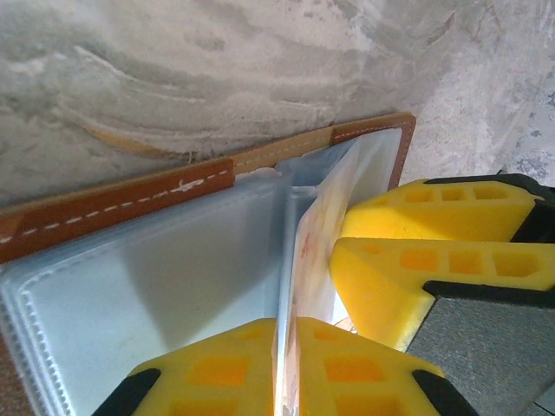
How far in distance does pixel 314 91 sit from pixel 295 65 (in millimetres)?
12

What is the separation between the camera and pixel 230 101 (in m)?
0.07

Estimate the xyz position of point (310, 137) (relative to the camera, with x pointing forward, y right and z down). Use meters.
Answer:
(0.100, 0.008, -0.021)

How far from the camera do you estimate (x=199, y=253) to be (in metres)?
0.07

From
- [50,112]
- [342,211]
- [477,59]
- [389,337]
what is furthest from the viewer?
[477,59]

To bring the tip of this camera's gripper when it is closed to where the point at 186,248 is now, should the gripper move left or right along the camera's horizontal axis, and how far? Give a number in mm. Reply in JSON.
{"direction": "left", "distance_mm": 21}

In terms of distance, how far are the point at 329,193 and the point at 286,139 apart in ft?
0.08

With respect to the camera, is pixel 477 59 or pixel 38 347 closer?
pixel 38 347

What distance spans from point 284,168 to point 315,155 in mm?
15

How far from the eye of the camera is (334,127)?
108 millimetres

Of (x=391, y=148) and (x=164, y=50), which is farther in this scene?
(x=391, y=148)

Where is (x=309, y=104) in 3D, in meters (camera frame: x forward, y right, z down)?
(0.094, 0.008, -0.029)

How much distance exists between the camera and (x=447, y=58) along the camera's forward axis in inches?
6.25

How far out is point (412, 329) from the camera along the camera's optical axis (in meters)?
0.09

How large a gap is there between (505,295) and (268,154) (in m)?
0.07

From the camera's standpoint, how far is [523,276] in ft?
0.30

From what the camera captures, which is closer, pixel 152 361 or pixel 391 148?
pixel 152 361

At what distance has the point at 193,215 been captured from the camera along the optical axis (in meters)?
0.07

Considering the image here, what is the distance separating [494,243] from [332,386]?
0.217 ft

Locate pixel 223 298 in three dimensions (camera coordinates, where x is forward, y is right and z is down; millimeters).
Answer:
(87, -15, 23)

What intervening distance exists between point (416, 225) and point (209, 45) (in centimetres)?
9.7

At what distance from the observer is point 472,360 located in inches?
3.43

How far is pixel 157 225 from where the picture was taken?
64 millimetres

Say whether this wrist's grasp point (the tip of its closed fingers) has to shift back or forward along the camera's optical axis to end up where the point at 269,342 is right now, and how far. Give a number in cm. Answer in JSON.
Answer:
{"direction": "back", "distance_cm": 1.9}

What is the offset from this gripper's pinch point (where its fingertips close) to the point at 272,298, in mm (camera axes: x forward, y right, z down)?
(12, -4, -7)

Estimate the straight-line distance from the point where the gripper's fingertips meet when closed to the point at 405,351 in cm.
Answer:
3.3

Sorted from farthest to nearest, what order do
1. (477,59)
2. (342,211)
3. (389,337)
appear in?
(477,59), (342,211), (389,337)
